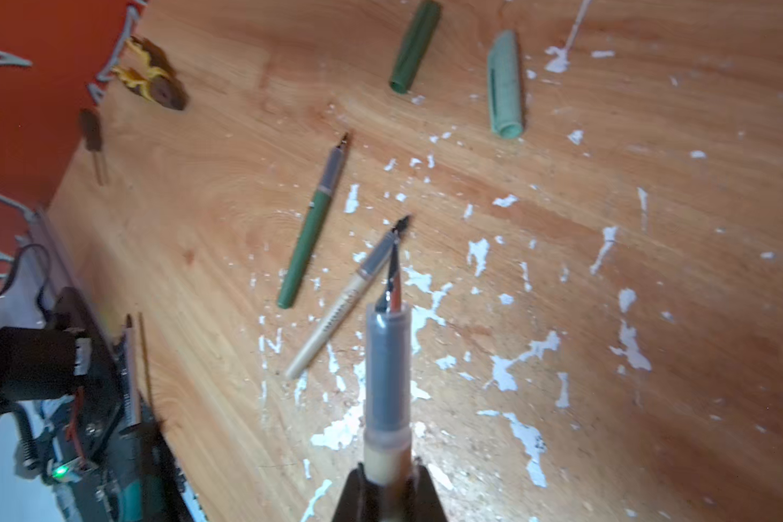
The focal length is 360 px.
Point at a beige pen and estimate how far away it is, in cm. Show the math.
Location: (376, 259)
Opposite edges: (287, 377), (409, 217)
Size in the image = sqrt((409 - 287)**2 + (377 - 217)**2) = 201 px
Physical size ~ 12.3 cm
Distance from the camera = focal length * physical size / size in the image = 360 * 12.3 / 201 = 22.0 cm
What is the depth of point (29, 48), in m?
0.464
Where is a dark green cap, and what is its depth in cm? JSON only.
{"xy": [426, 16], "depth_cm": 23.7}
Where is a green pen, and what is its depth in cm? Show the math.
Location: (323, 195)
Opposite edges: (283, 308), (344, 134)
Size in the image = sqrt((344 - 283)**2 + (308 - 134)**2) = 184 px
Physical size ~ 12.2 cm
Distance from the camera = focal length * physical size / size in the image = 360 * 12.2 / 184 = 23.9 cm
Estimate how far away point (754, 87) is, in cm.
15.3
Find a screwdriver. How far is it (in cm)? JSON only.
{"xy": [87, 114], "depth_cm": 48.2}
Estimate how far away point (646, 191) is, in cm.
16.4
